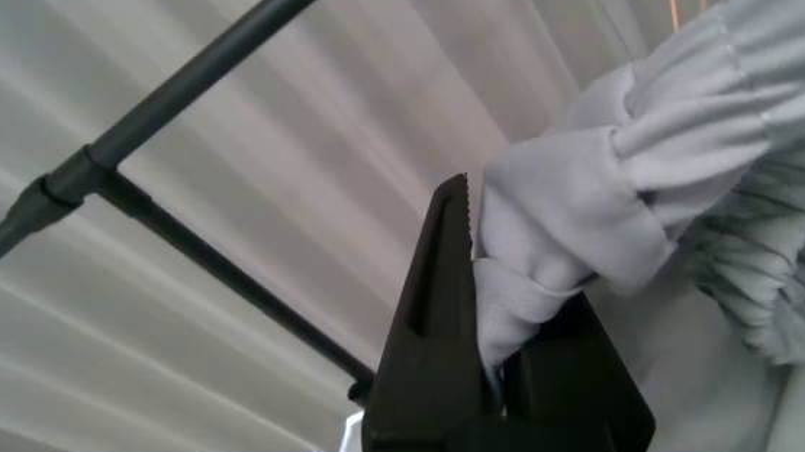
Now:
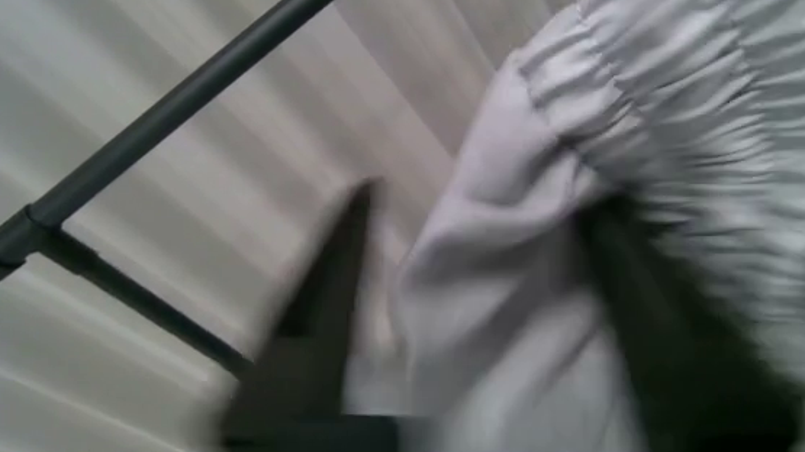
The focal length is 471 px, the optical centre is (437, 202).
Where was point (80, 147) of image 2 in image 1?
[129, 99]
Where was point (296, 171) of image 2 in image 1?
[337, 129]
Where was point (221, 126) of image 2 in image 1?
[263, 81]
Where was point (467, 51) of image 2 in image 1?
[515, 7]
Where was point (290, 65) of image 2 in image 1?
[333, 20]
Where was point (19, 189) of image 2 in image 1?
[74, 139]
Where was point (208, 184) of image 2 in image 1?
[250, 140]
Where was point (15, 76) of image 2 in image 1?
[68, 26]
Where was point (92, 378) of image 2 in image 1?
[142, 323]
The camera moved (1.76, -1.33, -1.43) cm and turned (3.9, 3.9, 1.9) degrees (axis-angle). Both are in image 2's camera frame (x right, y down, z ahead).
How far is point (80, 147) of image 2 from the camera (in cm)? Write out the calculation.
Same point in image 1: (129, 99)
Lens distortion: small
Corrected for the turn = (129, 99) rotated by (-3.9, -3.9, -1.9) degrees = (82, 139)
Shift in y = 139 - 147 = -8 px, too small to triangulate
Depth: about 85.9 cm
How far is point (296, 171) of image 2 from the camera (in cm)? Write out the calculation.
Same point in image 1: (337, 129)
Lens distortion: small
Corrected for the turn = (337, 129) rotated by (-3.9, -3.9, -1.9) degrees = (302, 164)
Shift in y = 164 - 171 = -7 px, too small to triangulate
Depth: about 103.8 cm
